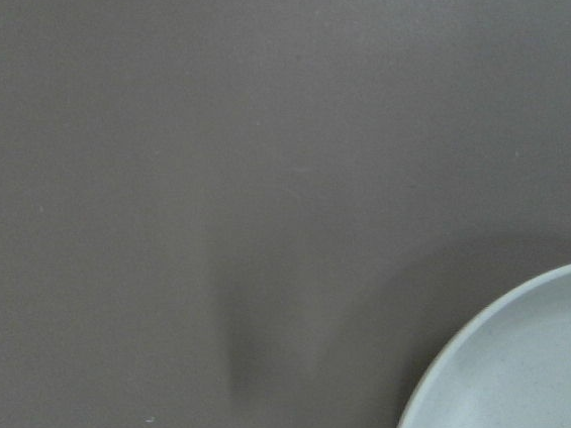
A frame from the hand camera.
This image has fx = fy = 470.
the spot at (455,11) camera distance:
208mm
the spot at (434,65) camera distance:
205mm
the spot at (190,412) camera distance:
177mm
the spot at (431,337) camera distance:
196mm
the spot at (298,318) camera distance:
187mm
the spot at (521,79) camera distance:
211mm
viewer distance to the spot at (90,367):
173mm
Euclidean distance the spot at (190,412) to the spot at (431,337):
102mm
